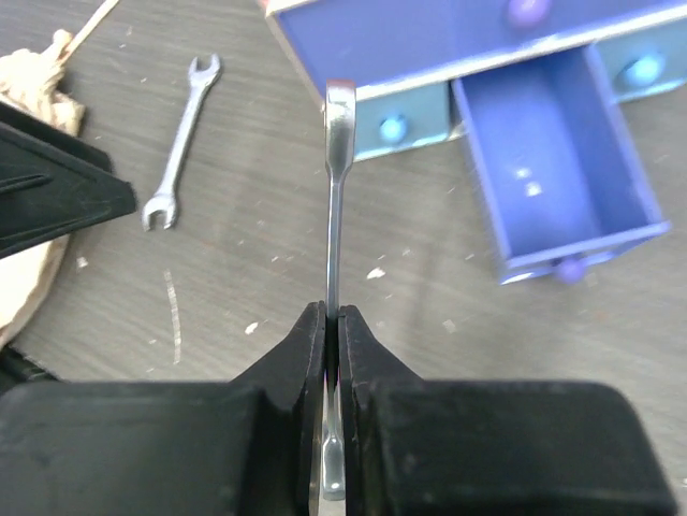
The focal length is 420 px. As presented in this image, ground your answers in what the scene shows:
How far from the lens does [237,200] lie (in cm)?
35.8

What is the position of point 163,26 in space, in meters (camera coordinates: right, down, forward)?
(-0.176, -0.239, 0.421)

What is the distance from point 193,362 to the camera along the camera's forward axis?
0.340 m

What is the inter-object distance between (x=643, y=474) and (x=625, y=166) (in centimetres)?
23.8

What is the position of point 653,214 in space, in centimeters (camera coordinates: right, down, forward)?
(15.5, -2.4, 20.5)

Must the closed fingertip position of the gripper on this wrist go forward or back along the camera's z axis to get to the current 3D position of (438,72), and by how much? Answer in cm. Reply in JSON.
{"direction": "forward", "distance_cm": 8.9}

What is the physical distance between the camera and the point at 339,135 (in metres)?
0.106

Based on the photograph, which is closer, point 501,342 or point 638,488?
point 638,488

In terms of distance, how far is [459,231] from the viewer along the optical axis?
0.301 m

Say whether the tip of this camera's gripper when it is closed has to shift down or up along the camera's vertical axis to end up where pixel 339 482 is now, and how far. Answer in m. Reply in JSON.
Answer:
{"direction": "down", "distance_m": 0.042}

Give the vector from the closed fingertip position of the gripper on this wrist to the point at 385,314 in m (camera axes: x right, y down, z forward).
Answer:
(0.037, 0.019, 0.155)

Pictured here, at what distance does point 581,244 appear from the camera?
0.208m

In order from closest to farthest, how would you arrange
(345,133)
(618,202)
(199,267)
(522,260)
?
(345,133), (522,260), (618,202), (199,267)

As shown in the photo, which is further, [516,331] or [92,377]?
[92,377]

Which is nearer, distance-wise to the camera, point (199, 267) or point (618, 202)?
point (618, 202)

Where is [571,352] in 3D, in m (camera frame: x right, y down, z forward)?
(0.149, 0.057, 0.267)

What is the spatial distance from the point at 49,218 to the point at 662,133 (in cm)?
35.6

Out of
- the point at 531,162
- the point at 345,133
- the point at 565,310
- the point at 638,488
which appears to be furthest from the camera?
the point at 531,162

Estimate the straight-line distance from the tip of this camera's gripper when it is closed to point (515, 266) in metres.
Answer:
0.117

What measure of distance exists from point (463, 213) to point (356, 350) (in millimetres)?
229

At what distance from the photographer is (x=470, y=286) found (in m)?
0.292

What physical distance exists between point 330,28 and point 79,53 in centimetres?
38.6

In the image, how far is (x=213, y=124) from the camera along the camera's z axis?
1.248ft

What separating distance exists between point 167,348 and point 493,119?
0.313 meters

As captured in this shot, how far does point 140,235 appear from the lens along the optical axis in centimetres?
37.9

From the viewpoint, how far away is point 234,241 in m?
0.351

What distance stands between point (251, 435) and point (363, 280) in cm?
27.4
